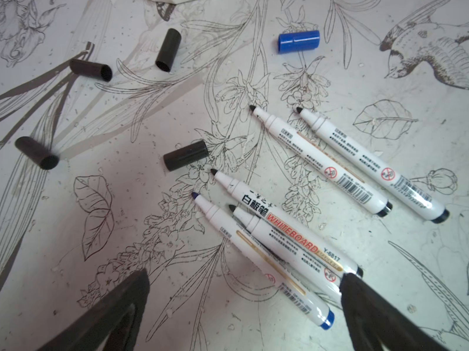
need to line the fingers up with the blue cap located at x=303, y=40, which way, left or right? Right
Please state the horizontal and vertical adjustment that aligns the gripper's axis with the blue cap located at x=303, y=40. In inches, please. Right 2.2 in / up 4.2 in
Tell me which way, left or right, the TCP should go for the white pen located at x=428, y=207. Right
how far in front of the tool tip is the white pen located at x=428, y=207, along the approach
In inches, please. About 1.9 in
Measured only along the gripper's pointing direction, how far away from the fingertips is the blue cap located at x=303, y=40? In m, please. About 0.138 m
